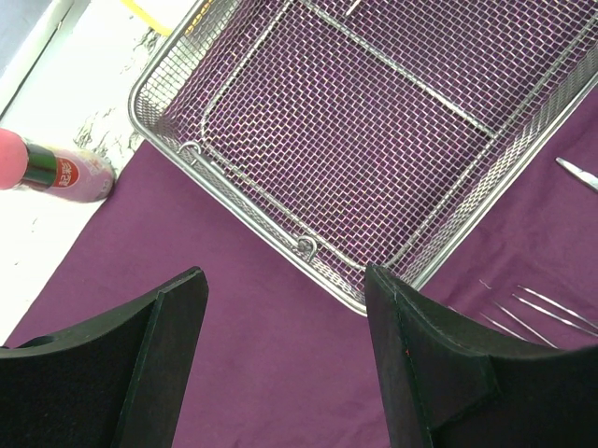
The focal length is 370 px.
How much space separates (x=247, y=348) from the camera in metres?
0.320

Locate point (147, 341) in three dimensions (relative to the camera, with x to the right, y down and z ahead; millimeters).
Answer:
(-39, 28, 91)

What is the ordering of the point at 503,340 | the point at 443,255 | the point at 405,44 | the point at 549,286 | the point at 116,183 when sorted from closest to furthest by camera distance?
the point at 503,340, the point at 443,255, the point at 549,286, the point at 405,44, the point at 116,183

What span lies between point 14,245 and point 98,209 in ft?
0.333

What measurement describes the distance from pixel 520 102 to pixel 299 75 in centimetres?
18.0

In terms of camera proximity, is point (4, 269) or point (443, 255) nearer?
point (443, 255)

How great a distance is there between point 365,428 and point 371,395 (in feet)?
0.093

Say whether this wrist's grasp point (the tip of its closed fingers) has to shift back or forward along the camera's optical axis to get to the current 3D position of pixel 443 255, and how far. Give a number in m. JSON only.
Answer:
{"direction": "forward", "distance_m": 0.082}

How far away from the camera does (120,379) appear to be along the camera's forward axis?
78mm

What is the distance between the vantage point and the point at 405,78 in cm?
30.2

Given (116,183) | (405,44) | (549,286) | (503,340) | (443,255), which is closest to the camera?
(503,340)

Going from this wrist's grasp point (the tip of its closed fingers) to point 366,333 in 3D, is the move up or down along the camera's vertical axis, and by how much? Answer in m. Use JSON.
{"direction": "down", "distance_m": 0.068}

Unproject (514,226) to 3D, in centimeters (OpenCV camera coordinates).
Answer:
(16.5, -0.2, 28.4)

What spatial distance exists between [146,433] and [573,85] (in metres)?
0.311

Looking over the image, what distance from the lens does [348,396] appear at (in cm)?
30.3

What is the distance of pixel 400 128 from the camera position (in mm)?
300

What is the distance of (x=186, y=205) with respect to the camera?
33.3 cm

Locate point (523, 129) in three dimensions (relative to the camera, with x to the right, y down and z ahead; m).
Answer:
(0.171, -0.077, 0.280)

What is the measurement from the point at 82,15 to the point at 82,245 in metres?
0.228

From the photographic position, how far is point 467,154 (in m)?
0.293

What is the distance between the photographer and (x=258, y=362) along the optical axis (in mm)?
318

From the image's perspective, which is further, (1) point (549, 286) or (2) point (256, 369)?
(2) point (256, 369)

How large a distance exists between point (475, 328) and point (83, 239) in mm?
365

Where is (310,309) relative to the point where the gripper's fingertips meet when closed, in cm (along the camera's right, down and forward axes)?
(1.4, 5.0, 16.3)

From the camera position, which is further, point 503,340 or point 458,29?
point 458,29

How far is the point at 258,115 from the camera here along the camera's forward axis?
1.055ft

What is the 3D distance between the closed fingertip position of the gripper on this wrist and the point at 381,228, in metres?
0.169
